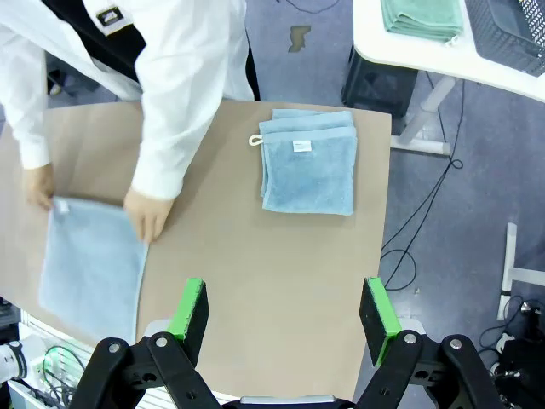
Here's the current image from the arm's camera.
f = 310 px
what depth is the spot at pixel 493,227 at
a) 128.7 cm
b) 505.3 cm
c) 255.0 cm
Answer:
a
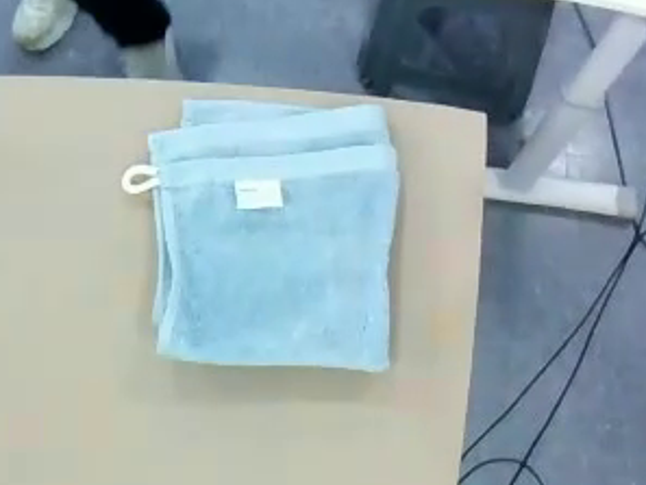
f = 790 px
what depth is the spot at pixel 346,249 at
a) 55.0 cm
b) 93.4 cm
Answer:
a
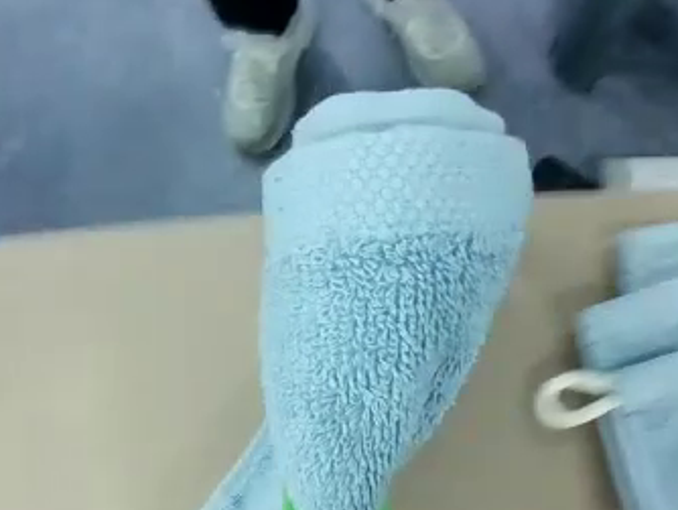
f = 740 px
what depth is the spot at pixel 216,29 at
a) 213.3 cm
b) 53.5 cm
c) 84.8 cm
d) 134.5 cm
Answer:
d
